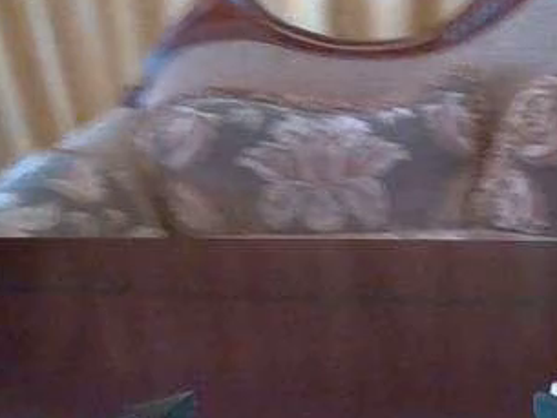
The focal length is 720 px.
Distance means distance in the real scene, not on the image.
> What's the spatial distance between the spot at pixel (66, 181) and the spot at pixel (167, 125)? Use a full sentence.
The estimated distance from the spot at pixel (167, 125) to the spot at pixel (66, 181) is 23.5 cm.
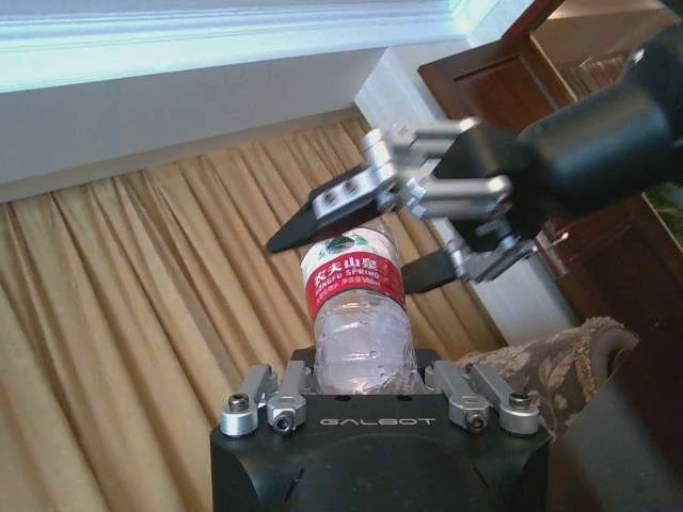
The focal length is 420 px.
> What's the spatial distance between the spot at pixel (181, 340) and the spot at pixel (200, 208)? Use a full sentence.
The estimated distance from the spot at pixel (200, 208) to the spot at pixel (181, 340) is 76.5 cm.
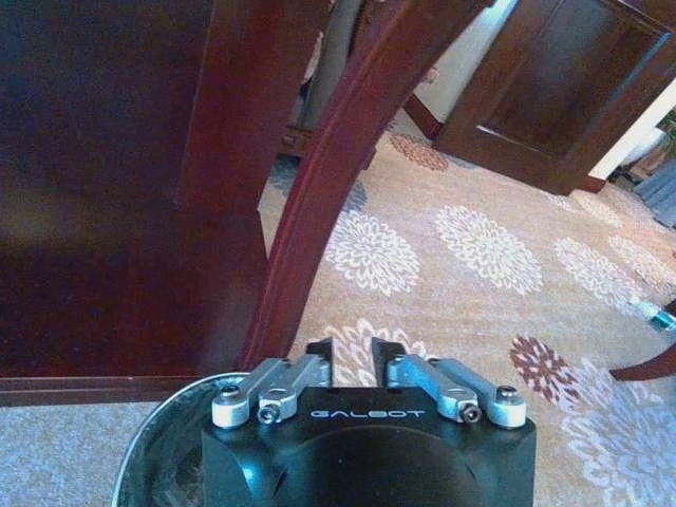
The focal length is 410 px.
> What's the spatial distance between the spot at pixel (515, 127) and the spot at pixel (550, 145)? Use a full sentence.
The estimated distance from the spot at pixel (550, 145) to the spot at pixel (515, 127) is 19.9 cm.
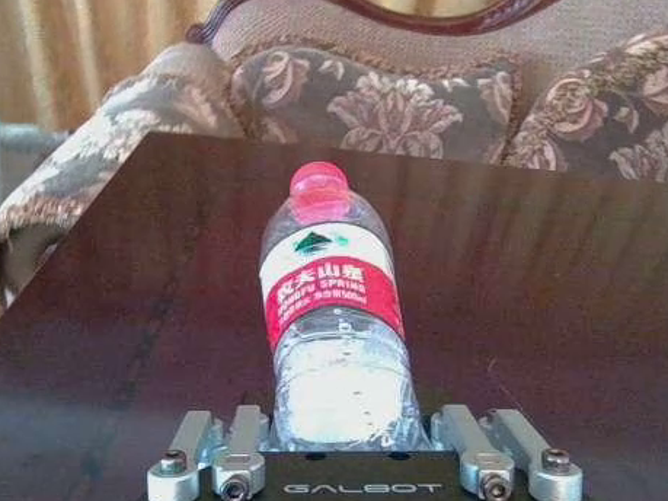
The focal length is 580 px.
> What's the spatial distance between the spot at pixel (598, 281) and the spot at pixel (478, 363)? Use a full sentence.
The estimated distance from the spot at pixel (478, 363) to the spot at pixel (598, 281) is 11.8 cm.
